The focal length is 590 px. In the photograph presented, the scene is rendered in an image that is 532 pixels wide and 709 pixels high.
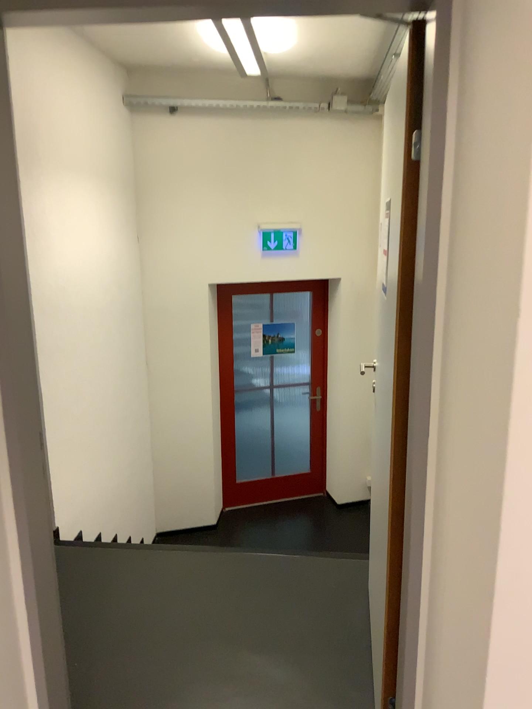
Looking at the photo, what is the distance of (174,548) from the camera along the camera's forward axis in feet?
9.42

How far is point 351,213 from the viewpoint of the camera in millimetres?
4812

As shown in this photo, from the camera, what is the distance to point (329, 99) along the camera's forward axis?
14.8 feet

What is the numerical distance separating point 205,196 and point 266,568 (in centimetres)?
281

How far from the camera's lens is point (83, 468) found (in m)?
3.28

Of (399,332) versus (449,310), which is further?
(399,332)

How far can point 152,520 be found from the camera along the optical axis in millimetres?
4773

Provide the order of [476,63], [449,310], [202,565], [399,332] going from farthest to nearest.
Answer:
[202,565] > [399,332] > [449,310] > [476,63]

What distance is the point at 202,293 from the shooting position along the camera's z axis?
15.1 ft

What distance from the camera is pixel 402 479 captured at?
1498mm

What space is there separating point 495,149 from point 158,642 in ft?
6.87

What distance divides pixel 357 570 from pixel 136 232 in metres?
2.83

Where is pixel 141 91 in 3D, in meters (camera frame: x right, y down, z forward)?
(-0.87, -1.80, 4.16)

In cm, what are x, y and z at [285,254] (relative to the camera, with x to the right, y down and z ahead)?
(16, -74, 473)

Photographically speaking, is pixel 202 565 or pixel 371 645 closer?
pixel 371 645

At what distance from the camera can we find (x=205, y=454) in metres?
4.89

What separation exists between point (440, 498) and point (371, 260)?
391 cm

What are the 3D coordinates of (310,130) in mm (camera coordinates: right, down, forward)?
(353, -1681, 4570)

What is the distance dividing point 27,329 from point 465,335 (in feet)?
3.21

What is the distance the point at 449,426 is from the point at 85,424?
2573mm

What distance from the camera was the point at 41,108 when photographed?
2.75 m

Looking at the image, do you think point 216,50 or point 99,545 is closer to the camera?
point 99,545

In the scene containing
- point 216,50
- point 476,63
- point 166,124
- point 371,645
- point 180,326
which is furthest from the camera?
point 180,326
